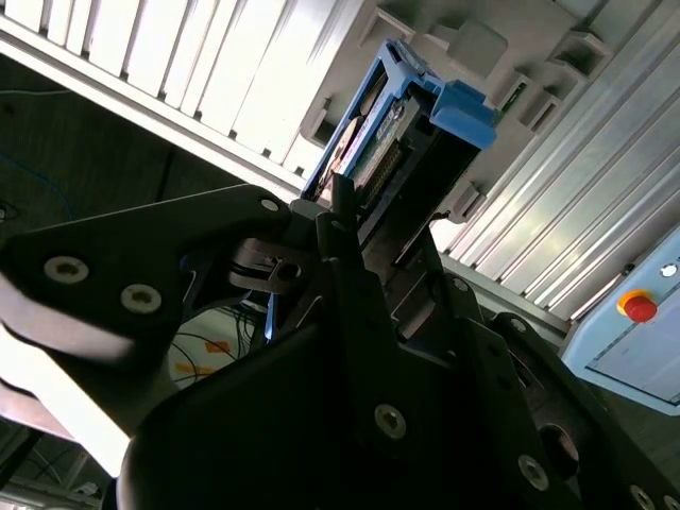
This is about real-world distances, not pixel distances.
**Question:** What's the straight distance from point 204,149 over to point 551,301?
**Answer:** Best guess: 18 inches.

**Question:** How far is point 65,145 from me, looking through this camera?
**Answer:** About 52 inches from the camera.

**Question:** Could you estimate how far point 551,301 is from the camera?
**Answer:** Its depth is about 21 inches.

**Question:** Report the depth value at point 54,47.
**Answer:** Approximately 16 inches.

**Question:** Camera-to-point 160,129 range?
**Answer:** Approximately 17 inches.

